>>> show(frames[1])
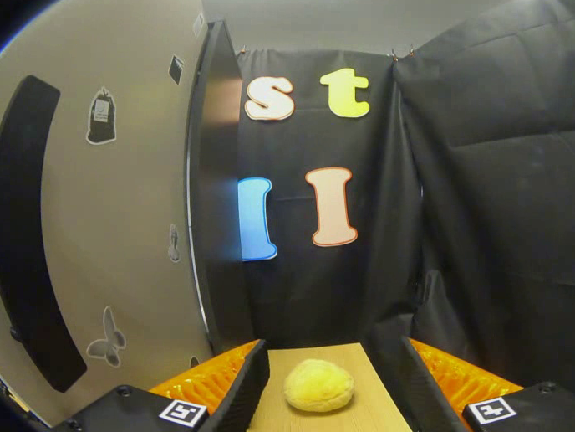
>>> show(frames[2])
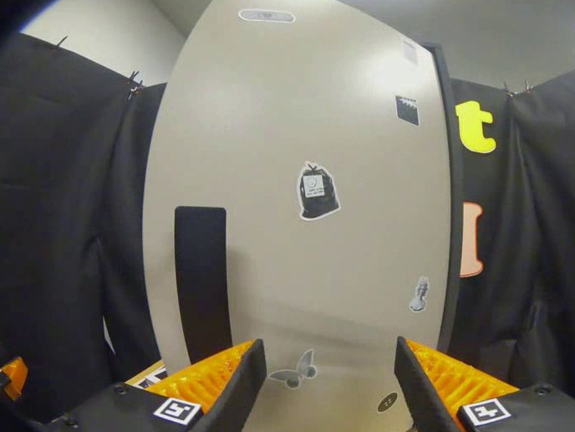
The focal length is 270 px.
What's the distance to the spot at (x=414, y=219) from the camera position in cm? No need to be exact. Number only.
28

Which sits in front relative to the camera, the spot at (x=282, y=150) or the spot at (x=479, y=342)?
spot at (x=282, y=150)

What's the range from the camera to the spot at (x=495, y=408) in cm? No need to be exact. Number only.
5

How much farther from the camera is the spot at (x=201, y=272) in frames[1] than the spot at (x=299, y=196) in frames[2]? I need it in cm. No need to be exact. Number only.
15

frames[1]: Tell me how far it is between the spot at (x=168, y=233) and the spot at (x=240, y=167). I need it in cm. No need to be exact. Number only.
66

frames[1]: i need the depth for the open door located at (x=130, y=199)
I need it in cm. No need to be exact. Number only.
22

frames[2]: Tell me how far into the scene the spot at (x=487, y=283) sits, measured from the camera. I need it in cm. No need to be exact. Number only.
77

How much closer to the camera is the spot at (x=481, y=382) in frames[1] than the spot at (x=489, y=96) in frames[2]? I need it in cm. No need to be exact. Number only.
78

